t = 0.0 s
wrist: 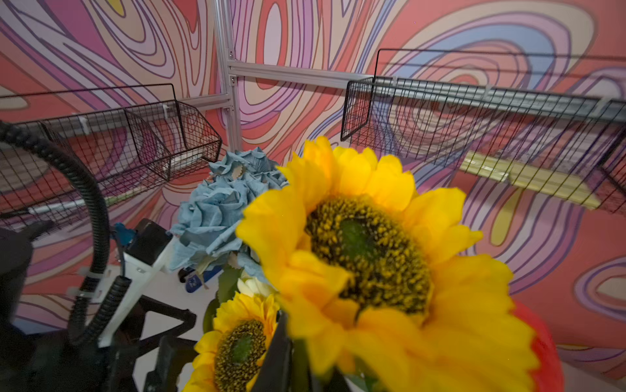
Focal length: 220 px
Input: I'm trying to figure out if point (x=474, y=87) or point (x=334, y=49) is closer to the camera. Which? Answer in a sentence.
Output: The closer one is point (x=474, y=87).
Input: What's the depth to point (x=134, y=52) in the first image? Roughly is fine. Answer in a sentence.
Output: I'd estimate 453 mm.
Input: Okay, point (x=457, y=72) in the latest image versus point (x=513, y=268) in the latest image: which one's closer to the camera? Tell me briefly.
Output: Going with point (x=457, y=72) in the latest image.
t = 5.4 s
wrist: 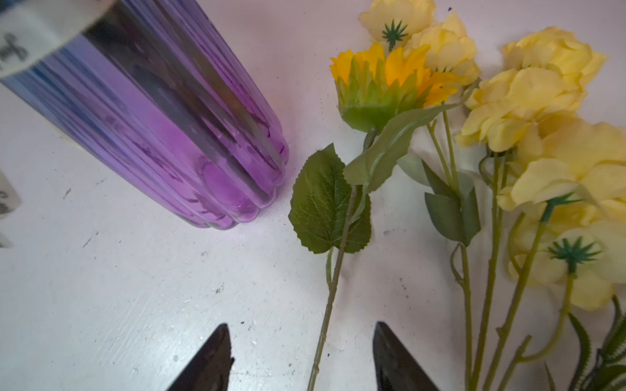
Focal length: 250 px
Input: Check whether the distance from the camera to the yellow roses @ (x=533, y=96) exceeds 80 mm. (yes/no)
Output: Yes
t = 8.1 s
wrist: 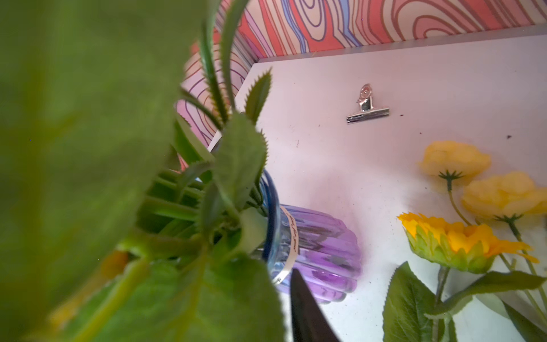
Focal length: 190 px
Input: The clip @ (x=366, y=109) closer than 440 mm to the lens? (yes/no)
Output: Yes
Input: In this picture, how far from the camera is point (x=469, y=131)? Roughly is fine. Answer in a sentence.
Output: It's roughly 244 mm from the lens.
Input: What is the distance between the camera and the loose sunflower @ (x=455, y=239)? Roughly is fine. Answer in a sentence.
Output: The depth is 168 mm.
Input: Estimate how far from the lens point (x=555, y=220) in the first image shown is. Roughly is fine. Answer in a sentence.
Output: I'd estimate 422 mm.
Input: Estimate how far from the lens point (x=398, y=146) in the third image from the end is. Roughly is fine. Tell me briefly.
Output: About 519 mm.
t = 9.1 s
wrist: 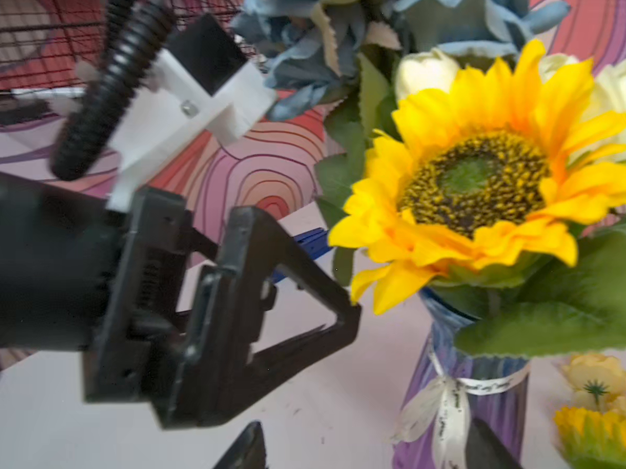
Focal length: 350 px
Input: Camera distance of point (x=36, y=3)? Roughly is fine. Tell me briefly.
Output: Around 407 mm.
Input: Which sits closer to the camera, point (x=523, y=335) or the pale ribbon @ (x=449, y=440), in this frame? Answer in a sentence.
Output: I'd say point (x=523, y=335).
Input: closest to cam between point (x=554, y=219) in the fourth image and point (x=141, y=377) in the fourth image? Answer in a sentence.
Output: That would be point (x=554, y=219) in the fourth image.
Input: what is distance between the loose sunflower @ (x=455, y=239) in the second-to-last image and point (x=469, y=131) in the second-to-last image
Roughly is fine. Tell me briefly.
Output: Around 159 mm.
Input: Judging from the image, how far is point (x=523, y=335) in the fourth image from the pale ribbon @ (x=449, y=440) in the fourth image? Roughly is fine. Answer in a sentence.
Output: That's roughly 108 mm.
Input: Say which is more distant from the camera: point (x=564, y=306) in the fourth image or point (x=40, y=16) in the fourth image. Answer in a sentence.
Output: The farther one is point (x=40, y=16) in the fourth image.
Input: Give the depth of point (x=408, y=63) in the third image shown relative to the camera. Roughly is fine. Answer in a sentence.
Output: That's 323 mm.
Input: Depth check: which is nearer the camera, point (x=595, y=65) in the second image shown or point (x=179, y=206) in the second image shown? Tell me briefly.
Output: Point (x=179, y=206) in the second image shown.
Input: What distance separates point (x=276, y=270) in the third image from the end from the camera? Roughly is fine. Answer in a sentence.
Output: Its depth is about 200 mm.
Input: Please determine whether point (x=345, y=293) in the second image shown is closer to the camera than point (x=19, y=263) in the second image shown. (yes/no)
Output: Yes
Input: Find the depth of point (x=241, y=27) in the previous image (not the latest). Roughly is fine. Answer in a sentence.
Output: The camera is 548 mm from point (x=241, y=27) in the previous image (not the latest).
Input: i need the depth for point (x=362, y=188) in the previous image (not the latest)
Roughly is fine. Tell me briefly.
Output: Somewhere near 289 mm.
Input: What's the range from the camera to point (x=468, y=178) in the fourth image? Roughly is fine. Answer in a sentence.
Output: Point (x=468, y=178) in the fourth image sits about 111 mm away.
